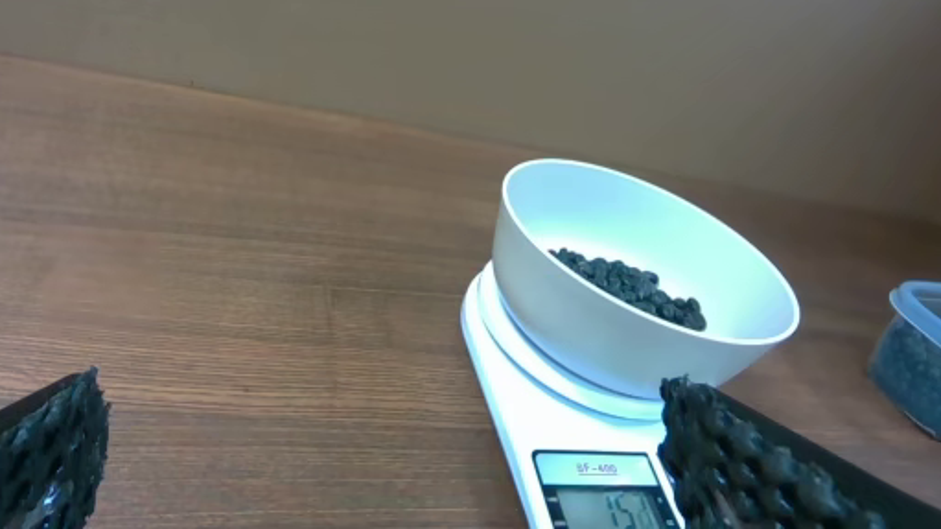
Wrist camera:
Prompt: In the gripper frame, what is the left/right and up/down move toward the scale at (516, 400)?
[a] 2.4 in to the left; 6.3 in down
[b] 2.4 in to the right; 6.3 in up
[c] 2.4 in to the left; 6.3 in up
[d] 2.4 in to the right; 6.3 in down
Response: [d] 2.4 in to the right; 6.3 in down

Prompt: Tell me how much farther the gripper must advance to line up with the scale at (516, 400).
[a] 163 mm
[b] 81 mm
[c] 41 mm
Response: [a] 163 mm

